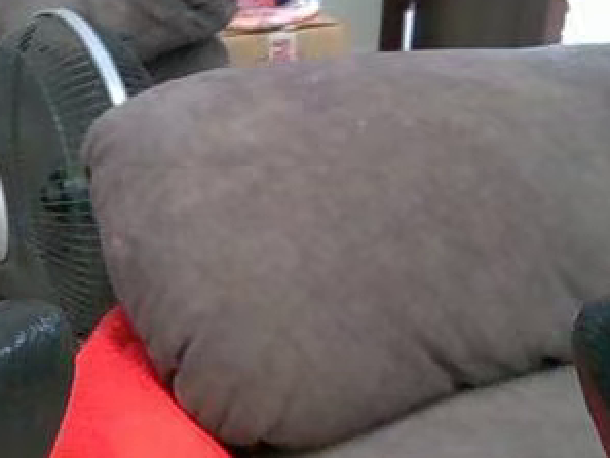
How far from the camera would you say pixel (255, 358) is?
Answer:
Roughly 430 mm.
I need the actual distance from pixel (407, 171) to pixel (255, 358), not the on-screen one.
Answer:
Roughly 145 mm.
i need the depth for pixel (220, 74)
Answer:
Roughly 556 mm.
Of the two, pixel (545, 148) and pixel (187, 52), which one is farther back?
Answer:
Pixel (187, 52).
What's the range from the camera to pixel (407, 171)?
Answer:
Roughly 489 mm.
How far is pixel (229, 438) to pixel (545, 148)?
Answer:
Roughly 266 mm.
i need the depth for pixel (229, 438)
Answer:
Roughly 443 mm.
